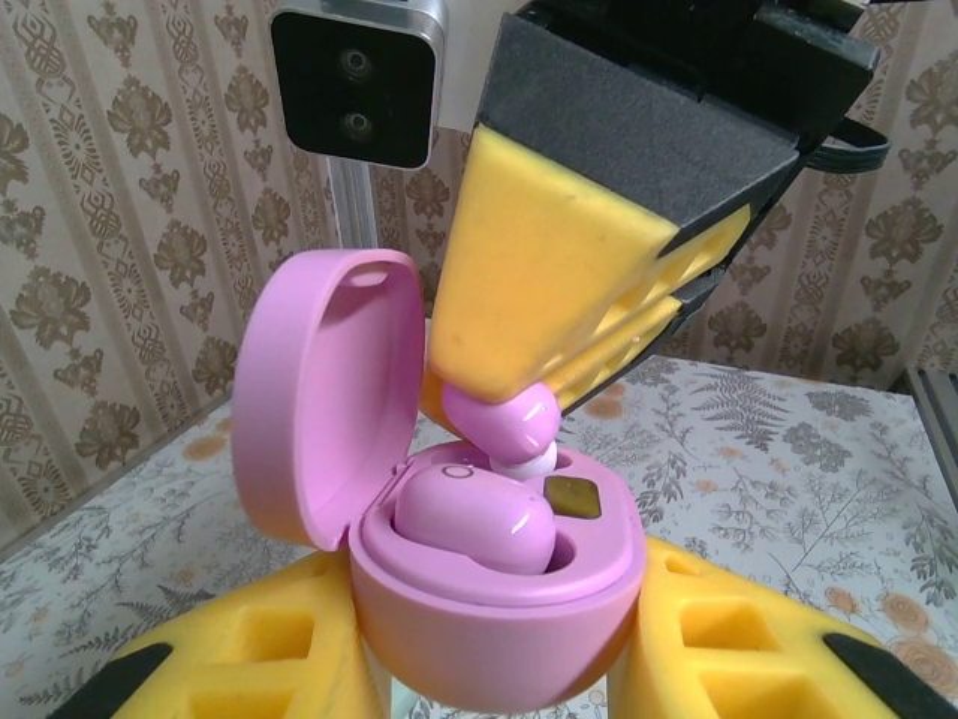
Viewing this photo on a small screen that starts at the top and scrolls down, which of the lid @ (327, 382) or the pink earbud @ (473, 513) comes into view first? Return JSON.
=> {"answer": "the lid"}
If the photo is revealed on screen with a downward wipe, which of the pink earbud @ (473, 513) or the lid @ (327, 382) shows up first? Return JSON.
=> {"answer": "the lid"}
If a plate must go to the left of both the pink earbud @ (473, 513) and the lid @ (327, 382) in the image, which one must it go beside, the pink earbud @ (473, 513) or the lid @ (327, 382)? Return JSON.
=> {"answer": "the lid"}
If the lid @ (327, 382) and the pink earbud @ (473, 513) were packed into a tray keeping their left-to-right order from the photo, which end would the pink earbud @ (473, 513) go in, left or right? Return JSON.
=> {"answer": "right"}
